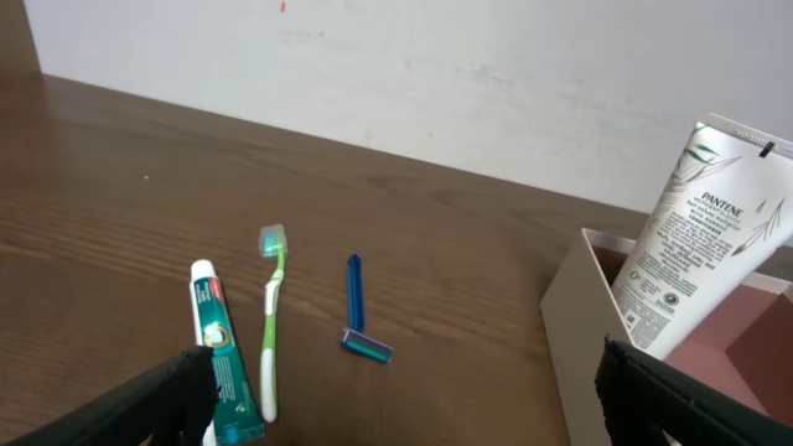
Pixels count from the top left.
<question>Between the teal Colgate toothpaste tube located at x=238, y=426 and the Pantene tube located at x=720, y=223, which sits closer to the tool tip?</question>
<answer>the teal Colgate toothpaste tube</answer>
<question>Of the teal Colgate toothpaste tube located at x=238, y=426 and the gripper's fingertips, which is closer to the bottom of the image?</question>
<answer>the teal Colgate toothpaste tube located at x=238, y=426</answer>
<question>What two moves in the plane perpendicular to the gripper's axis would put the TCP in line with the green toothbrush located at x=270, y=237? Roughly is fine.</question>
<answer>12 cm left, then 10 cm down</answer>
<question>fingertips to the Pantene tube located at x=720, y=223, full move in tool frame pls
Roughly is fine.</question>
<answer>18 cm right, then 3 cm down, then 14 cm forward</answer>
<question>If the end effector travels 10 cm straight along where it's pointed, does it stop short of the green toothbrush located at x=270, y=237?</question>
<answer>yes</answer>
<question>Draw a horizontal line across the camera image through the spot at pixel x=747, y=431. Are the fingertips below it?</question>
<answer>no</answer>
